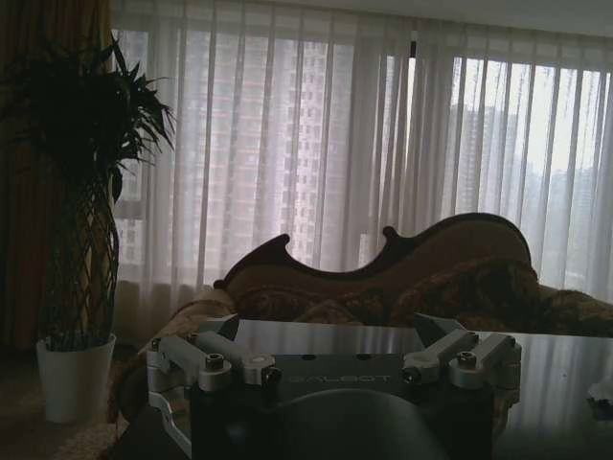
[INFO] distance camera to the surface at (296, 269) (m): 1.937
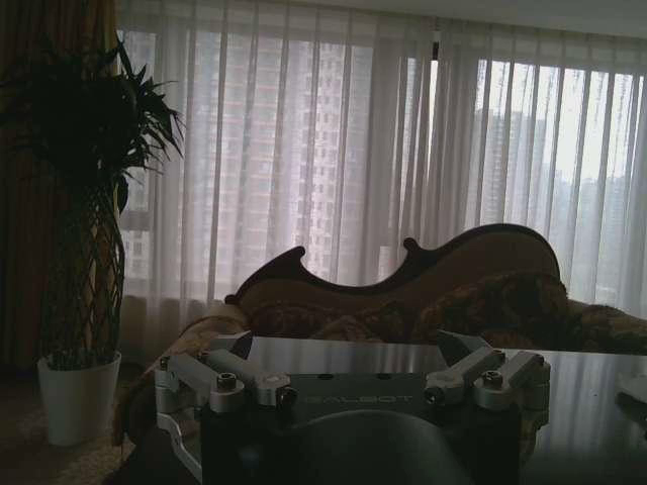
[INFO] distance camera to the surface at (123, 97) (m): 1.591
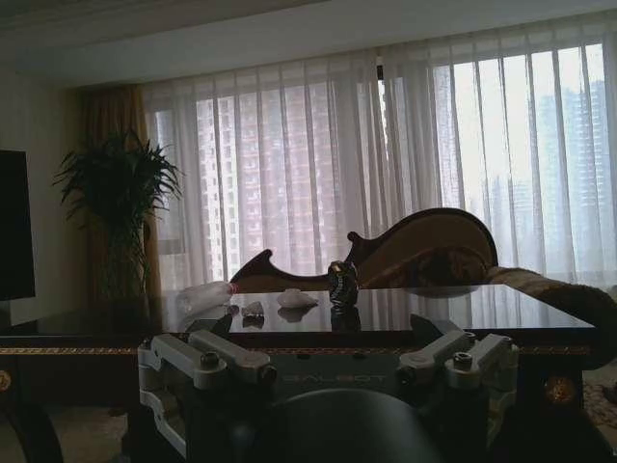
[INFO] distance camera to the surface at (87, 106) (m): 3.123
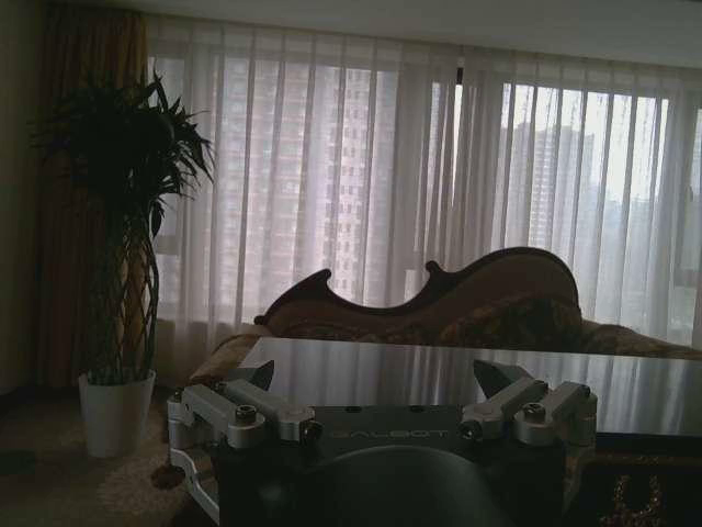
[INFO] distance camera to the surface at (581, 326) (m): 2.005
